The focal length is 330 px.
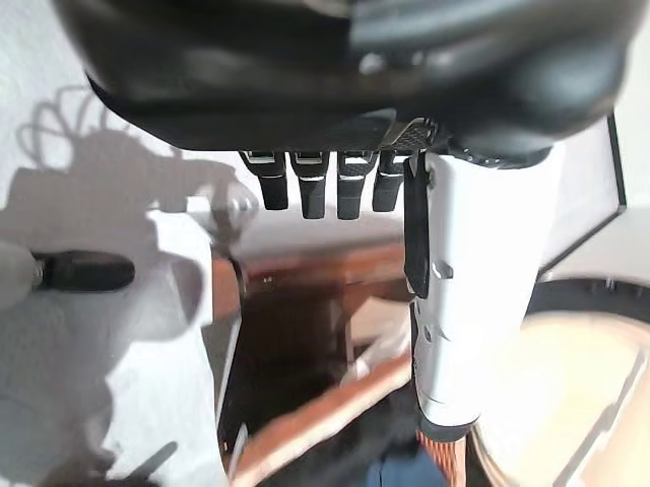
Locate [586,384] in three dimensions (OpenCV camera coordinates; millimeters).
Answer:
(317, 183, 408)

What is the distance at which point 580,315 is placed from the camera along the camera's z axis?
0.434 meters

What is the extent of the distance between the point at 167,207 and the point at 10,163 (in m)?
0.205

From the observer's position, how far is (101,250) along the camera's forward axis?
512mm

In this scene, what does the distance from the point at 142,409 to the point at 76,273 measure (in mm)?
249

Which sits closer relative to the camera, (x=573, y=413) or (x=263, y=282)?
(x=263, y=282)

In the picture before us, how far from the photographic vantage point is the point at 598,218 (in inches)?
53.97

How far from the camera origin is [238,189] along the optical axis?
61.5cm

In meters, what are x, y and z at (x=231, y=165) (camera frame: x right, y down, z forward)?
(-0.190, -0.135, 0.608)

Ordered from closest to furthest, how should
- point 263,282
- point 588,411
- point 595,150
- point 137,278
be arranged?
point 263,282
point 588,411
point 137,278
point 595,150

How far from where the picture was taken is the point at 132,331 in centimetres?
53.4

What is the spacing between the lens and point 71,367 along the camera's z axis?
1.630 ft

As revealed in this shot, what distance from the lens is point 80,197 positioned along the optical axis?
49.8cm

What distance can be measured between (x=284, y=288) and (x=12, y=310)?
0.459 m

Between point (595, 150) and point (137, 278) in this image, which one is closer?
point (137, 278)

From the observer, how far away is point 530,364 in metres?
0.436

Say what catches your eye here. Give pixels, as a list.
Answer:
- stool (294,336)

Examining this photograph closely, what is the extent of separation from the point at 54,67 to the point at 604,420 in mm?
877
